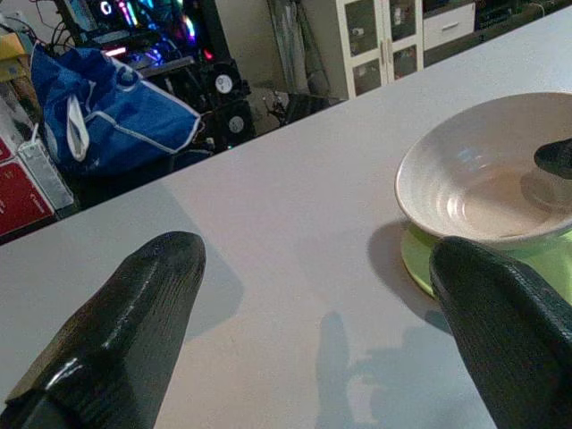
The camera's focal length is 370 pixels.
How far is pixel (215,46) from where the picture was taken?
Estimated at 110 centimeters.
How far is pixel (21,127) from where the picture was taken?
Estimated at 69 centimeters.
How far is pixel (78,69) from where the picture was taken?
Estimated at 65 centimeters.
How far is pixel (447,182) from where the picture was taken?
Estimated at 34 centimeters.
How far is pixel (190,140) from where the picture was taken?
Estimated at 76 centimeters.
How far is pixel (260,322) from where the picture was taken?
Estimated at 29 centimeters.
